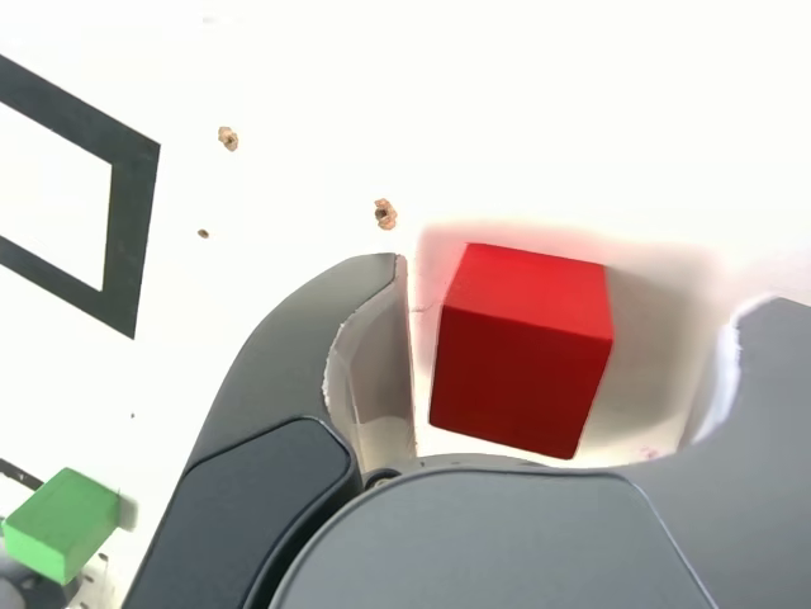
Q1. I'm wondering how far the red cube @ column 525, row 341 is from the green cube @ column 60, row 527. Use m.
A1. roughly 0.292 m

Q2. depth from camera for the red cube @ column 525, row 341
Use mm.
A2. The camera is 117 mm from the red cube @ column 525, row 341.

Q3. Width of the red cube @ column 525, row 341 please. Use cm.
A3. That'd be about 3.9 cm.

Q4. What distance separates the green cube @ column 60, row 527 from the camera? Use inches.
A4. Depth: 10.7 in.

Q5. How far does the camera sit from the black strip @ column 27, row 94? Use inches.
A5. 6.7 in.

